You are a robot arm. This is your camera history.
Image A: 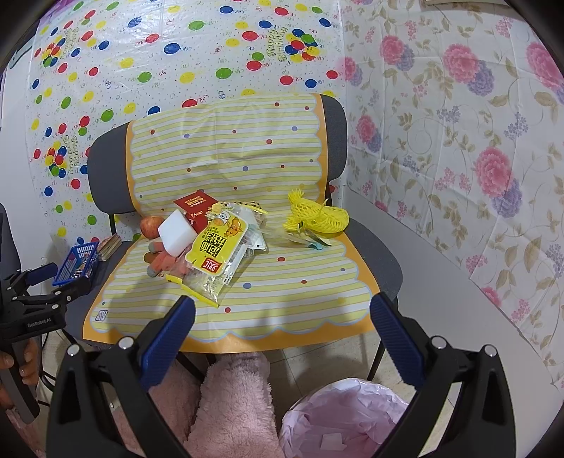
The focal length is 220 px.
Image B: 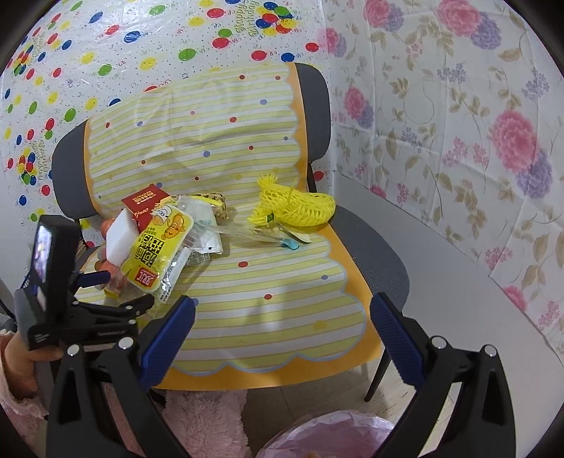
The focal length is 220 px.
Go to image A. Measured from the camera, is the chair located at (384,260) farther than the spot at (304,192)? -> no
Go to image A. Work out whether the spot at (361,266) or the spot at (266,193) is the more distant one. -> the spot at (266,193)
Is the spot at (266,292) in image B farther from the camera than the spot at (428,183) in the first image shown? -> no
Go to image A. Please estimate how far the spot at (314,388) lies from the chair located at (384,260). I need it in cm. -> 50.1 centimetres
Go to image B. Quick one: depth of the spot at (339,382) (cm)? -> 54.1 centimetres
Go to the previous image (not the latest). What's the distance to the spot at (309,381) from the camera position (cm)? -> 61.3 centimetres
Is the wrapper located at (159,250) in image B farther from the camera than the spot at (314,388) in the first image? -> no
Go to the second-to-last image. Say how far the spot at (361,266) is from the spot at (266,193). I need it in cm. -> 33.6 centimetres
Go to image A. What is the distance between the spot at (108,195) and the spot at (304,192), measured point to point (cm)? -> 61.3 centimetres
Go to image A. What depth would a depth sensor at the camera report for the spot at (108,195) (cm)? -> 51.0 centimetres
